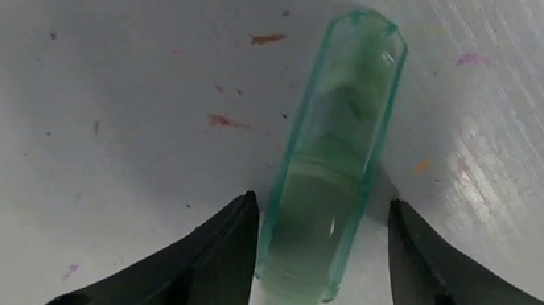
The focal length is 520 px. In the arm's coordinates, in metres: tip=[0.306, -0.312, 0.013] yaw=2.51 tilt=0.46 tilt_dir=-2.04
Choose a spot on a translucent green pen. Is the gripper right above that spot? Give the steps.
Translucent green pen: pixel (326, 160)
Spot straight below the gripper: (323, 211)
Error right in the picture ≈ 0.003 m
Error up in the picture ≈ 0.022 m
Picture right, in the arm's axes = (cos(yaw), sin(yaw)) = (cos(2.51), sin(2.51)) = (-0.807, 0.590)
Picture up, in the arm's axes = (-sin(yaw), cos(yaw)) = (-0.590, -0.807)
Move = error right · picture right + error up · picture up = 0.003 · (-0.807, 0.590) + 0.022 · (-0.590, -0.807) = (-0.015, -0.016) m
Goal = tip + move = (0.306, -0.312) + (-0.015, -0.016) = (0.291, -0.328) m
Length of the move = √((-0.015)² + (-0.016)²) = 0.022 m
Lined up (within 0.02 m)? 0.022 ≥ 0.02, so no
